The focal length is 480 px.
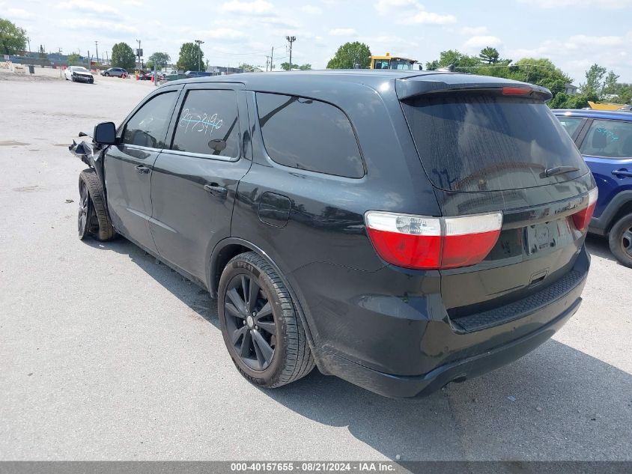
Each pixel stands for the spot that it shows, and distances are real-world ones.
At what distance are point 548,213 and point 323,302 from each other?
1.23 meters

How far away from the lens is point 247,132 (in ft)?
9.74

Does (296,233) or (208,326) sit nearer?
(296,233)

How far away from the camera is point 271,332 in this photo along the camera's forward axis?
2746 mm

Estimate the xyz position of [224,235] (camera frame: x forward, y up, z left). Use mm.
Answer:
(2998, 9, 576)

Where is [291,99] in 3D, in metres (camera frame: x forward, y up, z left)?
(2.76, 0.79, 0.14)

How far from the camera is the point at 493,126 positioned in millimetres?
2374

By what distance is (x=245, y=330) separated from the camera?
2.97 m

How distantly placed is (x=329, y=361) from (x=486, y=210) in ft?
3.51

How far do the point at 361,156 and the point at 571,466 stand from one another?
76.1 inches

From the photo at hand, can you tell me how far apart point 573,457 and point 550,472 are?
0.71ft

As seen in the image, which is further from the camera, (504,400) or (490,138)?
(504,400)

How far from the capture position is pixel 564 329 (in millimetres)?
3979

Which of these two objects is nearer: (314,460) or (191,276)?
(314,460)

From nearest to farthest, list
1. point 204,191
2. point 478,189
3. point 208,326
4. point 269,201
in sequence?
point 478,189 → point 269,201 → point 204,191 → point 208,326

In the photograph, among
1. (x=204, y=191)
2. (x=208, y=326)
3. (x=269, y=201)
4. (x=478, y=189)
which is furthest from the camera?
(x=208, y=326)

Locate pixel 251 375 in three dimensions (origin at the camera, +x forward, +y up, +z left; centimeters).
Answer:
(294, -85, 40)

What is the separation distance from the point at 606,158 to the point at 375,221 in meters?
5.04

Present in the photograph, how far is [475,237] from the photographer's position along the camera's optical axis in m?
2.12

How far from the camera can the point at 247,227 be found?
2.77 metres

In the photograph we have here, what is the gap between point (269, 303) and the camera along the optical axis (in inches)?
106

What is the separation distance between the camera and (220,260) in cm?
319

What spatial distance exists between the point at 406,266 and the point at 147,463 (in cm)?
160
